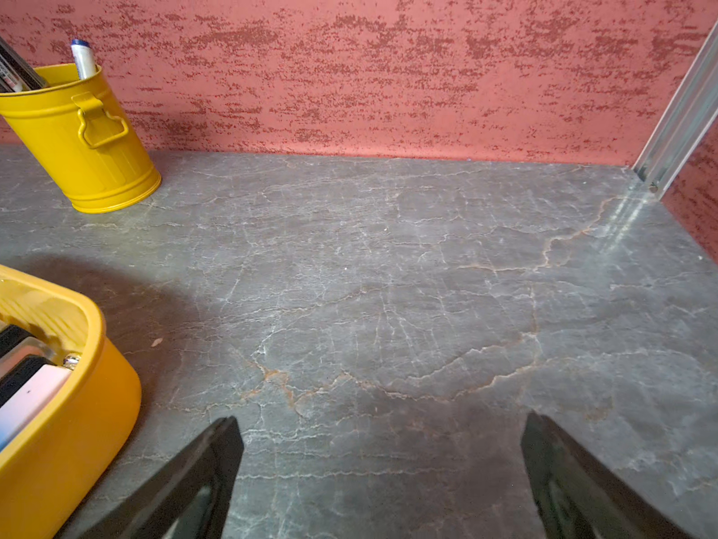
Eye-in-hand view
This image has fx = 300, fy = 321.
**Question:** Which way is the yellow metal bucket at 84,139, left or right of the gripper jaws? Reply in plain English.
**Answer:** Hmm, left.

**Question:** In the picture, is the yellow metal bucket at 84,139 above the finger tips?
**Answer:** Yes.

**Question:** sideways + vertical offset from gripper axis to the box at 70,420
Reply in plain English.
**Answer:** Move the gripper 13.9 cm left and 3.1 cm down.

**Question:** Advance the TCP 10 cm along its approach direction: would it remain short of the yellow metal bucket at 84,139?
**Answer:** yes

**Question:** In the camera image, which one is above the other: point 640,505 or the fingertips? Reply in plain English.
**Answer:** In the camera image, the fingertips are above point 640,505.

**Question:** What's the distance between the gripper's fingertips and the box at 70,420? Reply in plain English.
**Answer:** 14.5 cm in a straight line.

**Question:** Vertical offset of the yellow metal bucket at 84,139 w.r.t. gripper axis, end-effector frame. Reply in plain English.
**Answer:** It's 5.8 cm up.

